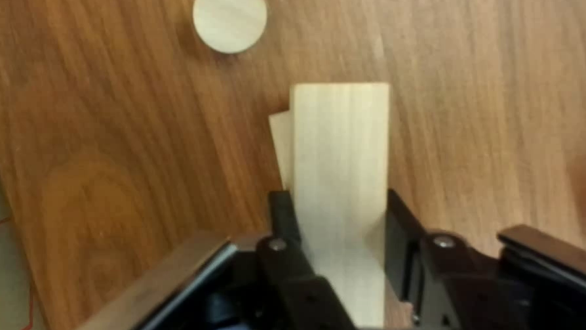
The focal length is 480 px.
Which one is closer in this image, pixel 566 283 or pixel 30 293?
pixel 566 283

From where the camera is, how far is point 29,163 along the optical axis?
0.180 m

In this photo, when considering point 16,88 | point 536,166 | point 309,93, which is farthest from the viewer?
point 536,166

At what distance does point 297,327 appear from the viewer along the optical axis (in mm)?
88

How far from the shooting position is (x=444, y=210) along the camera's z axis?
0.642 ft

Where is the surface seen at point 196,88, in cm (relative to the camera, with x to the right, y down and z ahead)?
(-3.7, -2.9, 18.1)

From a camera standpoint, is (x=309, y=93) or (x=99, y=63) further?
(x=99, y=63)

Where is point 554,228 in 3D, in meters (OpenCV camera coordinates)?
(0.104, 0.025, 0.200)

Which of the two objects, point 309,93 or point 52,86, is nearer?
point 309,93

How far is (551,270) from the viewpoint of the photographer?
11.8 centimetres

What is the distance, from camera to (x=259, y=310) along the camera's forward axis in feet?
0.396

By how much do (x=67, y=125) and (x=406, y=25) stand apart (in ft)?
0.439

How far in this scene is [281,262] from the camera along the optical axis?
0.118m

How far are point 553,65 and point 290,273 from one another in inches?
5.65

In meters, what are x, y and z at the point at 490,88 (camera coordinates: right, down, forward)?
(0.075, -0.029, 0.191)

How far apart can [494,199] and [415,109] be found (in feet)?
0.159

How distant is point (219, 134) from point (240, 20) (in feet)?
0.154

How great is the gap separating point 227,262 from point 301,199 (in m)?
0.047

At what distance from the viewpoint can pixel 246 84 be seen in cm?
18.3

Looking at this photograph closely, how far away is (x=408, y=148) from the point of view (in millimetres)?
191

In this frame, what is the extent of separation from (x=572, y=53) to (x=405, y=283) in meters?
0.117

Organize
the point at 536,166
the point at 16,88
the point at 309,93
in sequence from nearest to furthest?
the point at 309,93 → the point at 16,88 → the point at 536,166

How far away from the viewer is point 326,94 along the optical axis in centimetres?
15.6
